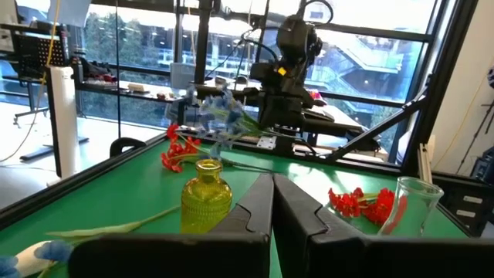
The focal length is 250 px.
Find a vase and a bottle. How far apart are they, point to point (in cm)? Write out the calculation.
Vase: pixel (417, 194), depth ≈ 28.8 cm
Bottle: pixel (206, 192), depth ≈ 30.9 cm
Offset in the image plane ≈ 24.9 cm
Depth offset = 30.9 - 28.8 = 2.1 cm
Total distance = √(offset in the image plane² + depth offset²) = √(24.9² + 2.1²) = 25.0 cm
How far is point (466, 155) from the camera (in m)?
2.724
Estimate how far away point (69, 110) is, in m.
2.052
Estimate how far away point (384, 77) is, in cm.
343.7
